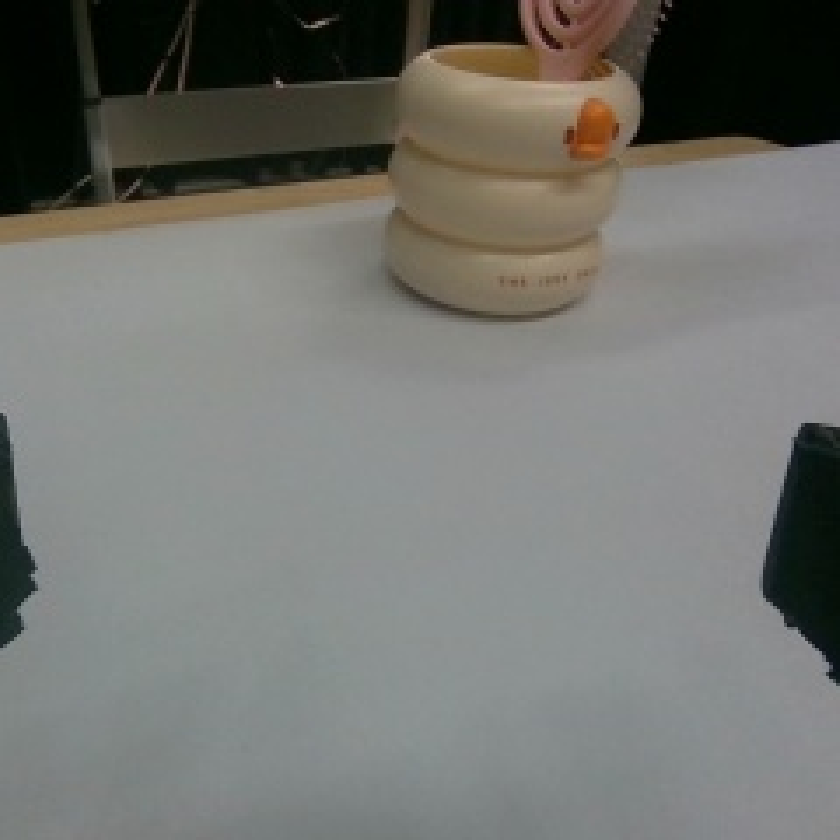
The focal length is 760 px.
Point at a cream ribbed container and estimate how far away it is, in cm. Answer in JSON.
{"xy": [505, 169], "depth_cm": 30.1}
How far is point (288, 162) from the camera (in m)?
1.933
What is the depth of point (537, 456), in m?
0.260
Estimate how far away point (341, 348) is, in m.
0.318
